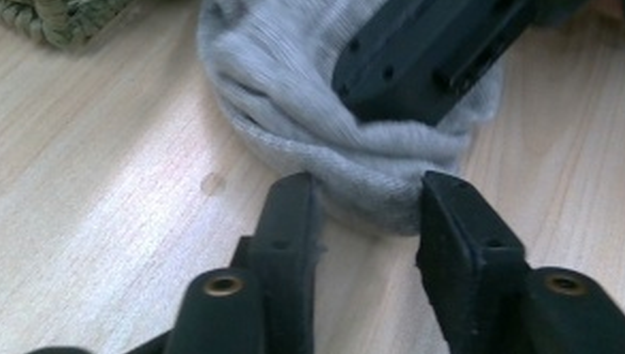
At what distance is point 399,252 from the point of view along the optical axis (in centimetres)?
11.9

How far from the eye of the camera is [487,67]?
0.090m

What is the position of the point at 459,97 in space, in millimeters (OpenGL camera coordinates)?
(30, 16, -93)

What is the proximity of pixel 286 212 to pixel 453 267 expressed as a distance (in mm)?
29

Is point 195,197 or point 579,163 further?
point 579,163

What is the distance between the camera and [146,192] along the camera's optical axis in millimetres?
112

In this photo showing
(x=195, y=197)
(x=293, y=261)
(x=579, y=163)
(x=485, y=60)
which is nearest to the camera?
(x=293, y=261)

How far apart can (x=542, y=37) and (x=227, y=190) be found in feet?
0.441

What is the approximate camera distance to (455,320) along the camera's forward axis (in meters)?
0.074

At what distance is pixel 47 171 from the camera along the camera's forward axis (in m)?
0.109

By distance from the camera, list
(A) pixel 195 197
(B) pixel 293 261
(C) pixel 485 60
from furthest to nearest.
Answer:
(A) pixel 195 197
(C) pixel 485 60
(B) pixel 293 261

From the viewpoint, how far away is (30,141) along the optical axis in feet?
0.364

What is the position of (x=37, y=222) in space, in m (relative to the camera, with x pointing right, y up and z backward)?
(-0.061, -0.010, -0.103)

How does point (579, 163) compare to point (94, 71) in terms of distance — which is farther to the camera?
point (579, 163)

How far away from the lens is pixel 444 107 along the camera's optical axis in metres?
0.093

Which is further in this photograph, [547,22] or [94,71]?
[94,71]

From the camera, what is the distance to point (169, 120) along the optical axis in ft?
0.399

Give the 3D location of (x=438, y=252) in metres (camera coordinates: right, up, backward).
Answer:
(0.023, -0.014, -0.082)

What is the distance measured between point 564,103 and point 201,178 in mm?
126

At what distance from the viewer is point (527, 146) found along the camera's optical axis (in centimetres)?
14.6

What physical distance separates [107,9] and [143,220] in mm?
60

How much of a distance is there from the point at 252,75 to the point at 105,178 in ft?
0.155
